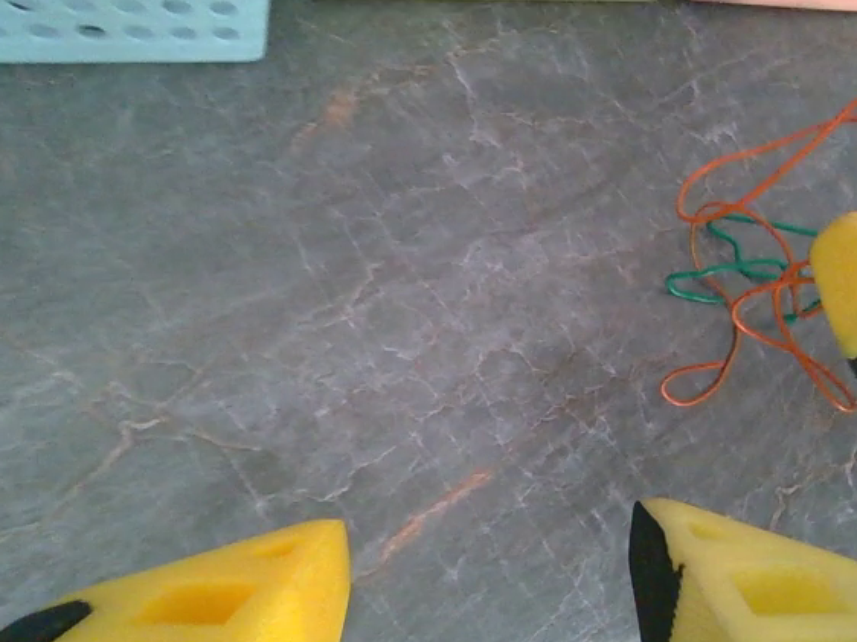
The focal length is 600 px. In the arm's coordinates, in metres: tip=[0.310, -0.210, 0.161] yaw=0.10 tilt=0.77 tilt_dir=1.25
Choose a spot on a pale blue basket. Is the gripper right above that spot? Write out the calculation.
Pale blue basket: at (107, 2)
Spot straight below the gripper: (349, 487)
Gap right in the image ≈ -0.091 m
Gap up in the image ≈ 0.156 m
Image right, in the arm's axes = (cos(yaw), sin(yaw)) = (cos(0.10), sin(0.10)) = (0.995, 0.100)
Image up, in the arm's axes = (-sin(yaw), cos(yaw)) = (-0.100, 0.995)
Move = gap right × image right + gap up × image up = -0.091 × (0.995, 0.100) + 0.156 × (-0.100, 0.995) = (-0.106, 0.146) m
New position = tip + move = (0.310, -0.210) + (-0.106, 0.146) = (0.204, -0.064) m
Length of the move = √((-0.106)² + 0.146²) = 0.180 m
Lined up (within 0.02 m)? 0.180 ≥ 0.02, so no
